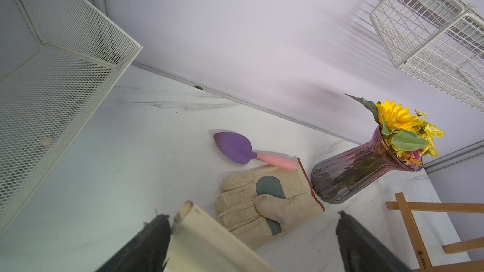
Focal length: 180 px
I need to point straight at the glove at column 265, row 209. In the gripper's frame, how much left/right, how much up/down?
right by 0.017 m, then down by 0.230 m

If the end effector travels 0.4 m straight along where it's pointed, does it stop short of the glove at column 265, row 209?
no

